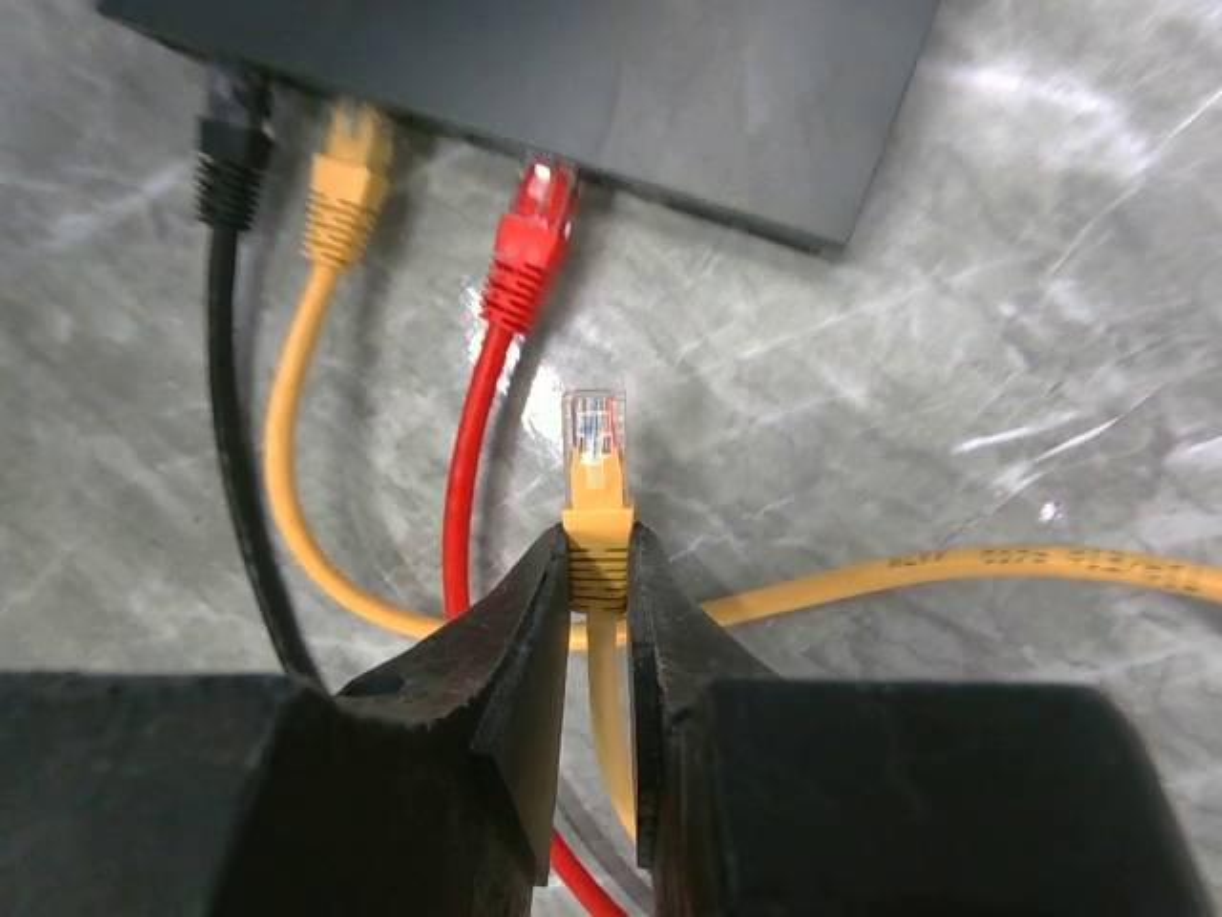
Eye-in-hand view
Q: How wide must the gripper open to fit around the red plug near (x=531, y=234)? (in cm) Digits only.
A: 1.4
